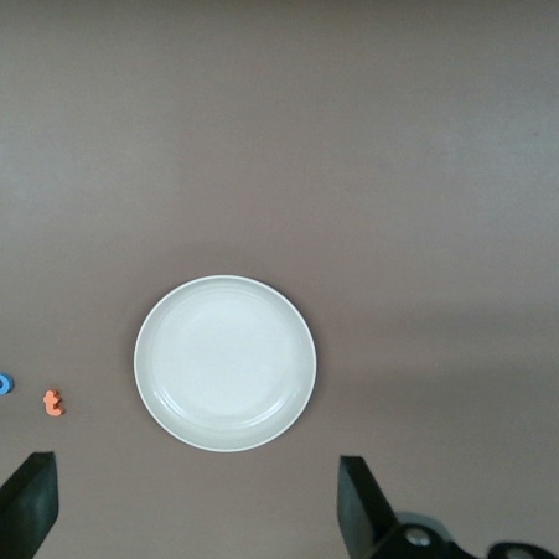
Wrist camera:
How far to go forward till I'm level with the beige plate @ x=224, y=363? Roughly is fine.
Around 37 centimetres
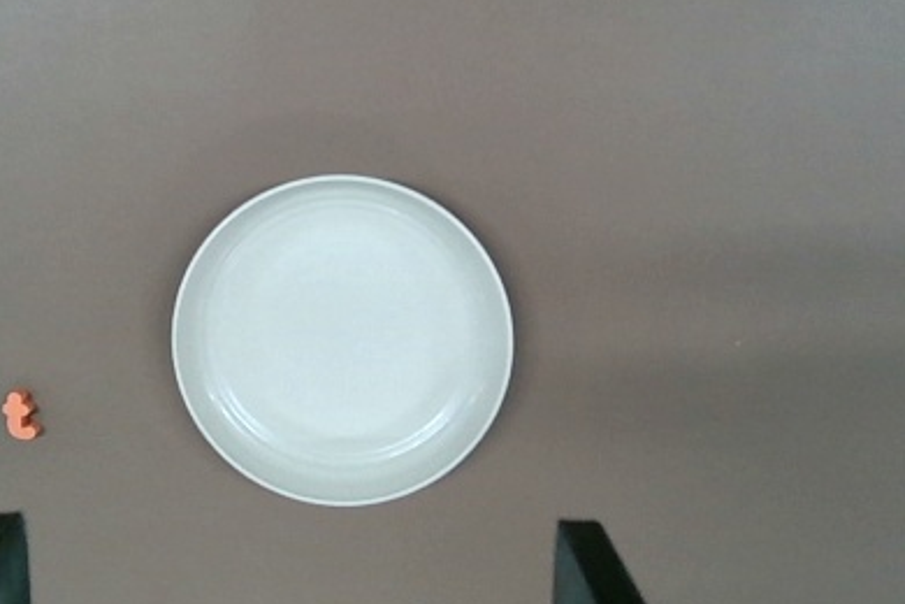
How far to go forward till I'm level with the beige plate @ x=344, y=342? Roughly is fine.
Around 37 centimetres
